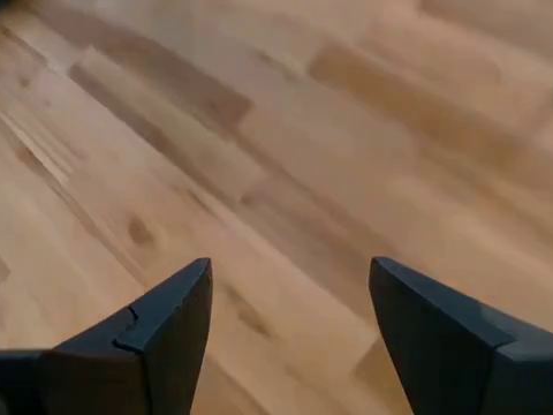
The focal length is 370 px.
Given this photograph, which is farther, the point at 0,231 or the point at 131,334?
the point at 0,231

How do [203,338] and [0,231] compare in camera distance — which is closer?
[203,338]

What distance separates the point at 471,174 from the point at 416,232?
0.183 feet

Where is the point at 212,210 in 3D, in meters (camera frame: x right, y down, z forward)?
(-0.053, 0.002, 0.311)

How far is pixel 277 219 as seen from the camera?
11.54 inches

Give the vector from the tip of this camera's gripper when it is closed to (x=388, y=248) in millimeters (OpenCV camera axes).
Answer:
(72, 10, 155)

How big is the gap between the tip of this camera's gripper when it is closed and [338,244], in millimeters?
170

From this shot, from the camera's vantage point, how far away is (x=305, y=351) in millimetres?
259

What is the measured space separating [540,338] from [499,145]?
0.788 ft

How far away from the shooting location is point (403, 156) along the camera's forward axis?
281 mm

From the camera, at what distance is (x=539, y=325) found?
9.00 inches

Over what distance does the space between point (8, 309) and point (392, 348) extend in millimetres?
378

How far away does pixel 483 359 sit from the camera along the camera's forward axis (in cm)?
6.1

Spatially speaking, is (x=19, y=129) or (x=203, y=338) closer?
(x=203, y=338)

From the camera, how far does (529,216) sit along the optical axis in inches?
9.74

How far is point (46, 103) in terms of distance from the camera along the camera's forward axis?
0.409 m

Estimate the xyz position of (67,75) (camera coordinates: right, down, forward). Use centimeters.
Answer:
(-23.7, -15.0, 41.3)

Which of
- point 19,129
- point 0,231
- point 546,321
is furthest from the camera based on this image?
point 19,129

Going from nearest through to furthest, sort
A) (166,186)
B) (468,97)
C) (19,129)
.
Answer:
(468,97), (166,186), (19,129)

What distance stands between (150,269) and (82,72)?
0.251 meters

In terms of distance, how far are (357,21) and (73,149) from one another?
0.992ft

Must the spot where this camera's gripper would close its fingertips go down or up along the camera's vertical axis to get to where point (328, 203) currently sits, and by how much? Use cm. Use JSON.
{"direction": "up", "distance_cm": 2.2}

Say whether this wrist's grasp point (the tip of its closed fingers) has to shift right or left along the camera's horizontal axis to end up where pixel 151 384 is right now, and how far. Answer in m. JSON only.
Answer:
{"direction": "left", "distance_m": 0.027}

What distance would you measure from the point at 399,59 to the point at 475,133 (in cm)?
8.6

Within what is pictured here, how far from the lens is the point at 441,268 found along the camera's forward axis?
252 millimetres

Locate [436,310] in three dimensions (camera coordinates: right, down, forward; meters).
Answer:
(0.031, 0.020, 0.074)

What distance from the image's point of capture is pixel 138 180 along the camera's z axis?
1.120 ft
